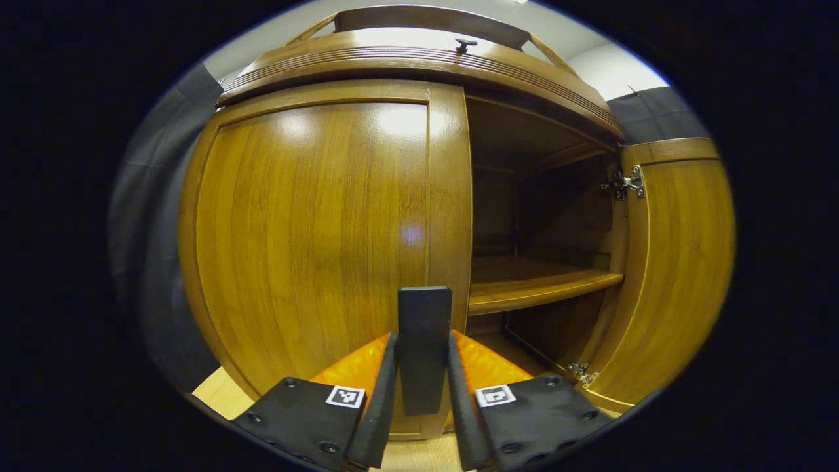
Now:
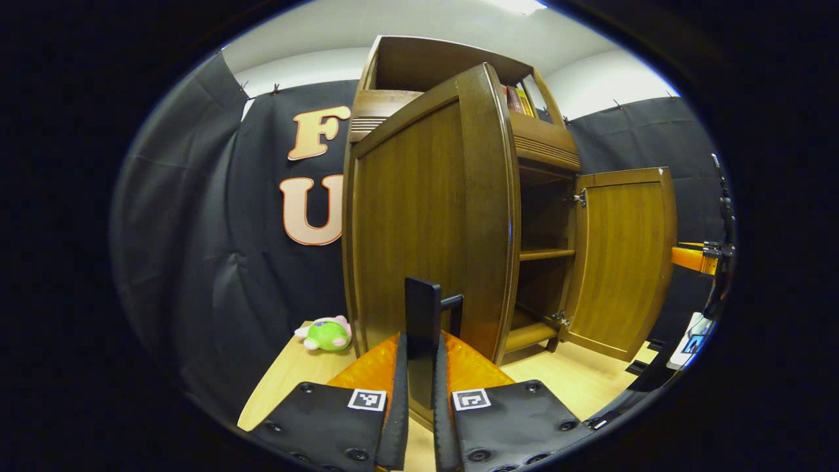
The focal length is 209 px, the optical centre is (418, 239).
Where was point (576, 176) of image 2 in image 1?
[620, 146]
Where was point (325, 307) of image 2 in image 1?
hidden
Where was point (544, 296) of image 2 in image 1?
[561, 338]
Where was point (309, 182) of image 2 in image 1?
hidden
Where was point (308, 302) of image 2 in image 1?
hidden
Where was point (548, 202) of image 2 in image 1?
[577, 191]
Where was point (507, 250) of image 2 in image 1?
moved
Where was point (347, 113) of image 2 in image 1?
hidden
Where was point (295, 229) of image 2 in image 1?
hidden
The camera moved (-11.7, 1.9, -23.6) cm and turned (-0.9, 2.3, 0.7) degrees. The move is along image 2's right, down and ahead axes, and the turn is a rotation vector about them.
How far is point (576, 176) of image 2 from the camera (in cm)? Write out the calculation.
Match in image 1: (620, 146)
Lens distortion: too large to triangulate
Estimated depth ≈ 41.8 cm
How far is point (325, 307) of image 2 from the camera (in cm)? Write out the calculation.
Match in image 1: hidden, so can't triangulate
Estimated depth ≈ 83.8 cm
